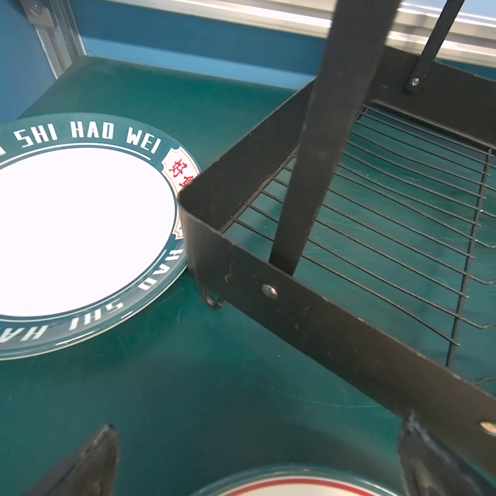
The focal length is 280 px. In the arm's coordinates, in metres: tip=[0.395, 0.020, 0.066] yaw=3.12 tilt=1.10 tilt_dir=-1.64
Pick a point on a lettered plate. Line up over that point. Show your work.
Lettered plate: pixel (23, 240)
Spot straight below the gripper: (242, 454)
Error right in the picture ≈ -0.150 m
Error up in the picture ≈ 0.114 m
Picture right, in the arm's axes = (cos(yaw), sin(yaw)) = (cos(3.12), sin(3.12)) = (-1.000, 0.022)
Picture up, in the arm's axes = (-sin(yaw), cos(yaw)) = (-0.022, -1.000)
Move = error right × picture right + error up × picture up = -0.150 × (-1.000, 0.022) + 0.114 × (-0.022, -1.000) = (0.147, -0.117) m
New position = tip + move = (0.395, 0.020) + (0.147, -0.117) = (0.542, -0.097) m
Distance to move = √(0.147² + (-0.117)²) = 0.188 m
Lined up before moving (within 0.02 m)? 0.188 ≥ 0.02, so no
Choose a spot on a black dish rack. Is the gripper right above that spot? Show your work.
Black dish rack: pixel (470, 295)
Spot straight below the gripper: (242, 454)
Error right in the picture ≈ 0.155 m
Error up in the picture ≈ 0.088 m
Picture right, in the arm's axes = (cos(yaw), sin(yaw)) = (cos(3.12), sin(3.12)) = (-1.000, 0.022)
Picture up, in the arm's axes = (-sin(yaw), cos(yaw)) = (-0.022, -1.000)
Move = error right × picture right + error up × picture up = 0.155 × (-1.000, 0.022) + 0.088 × (-0.022, -1.000) = (-0.157, -0.085) m
New position = tip + move = (0.395, 0.020) + (-0.157, -0.085) = (0.238, -0.065) m
Distance to move = √((-0.157)² + (-0.085)²) = 0.179 m
Lined up (within 0.02 m)? 0.179 ≥ 0.02, so no
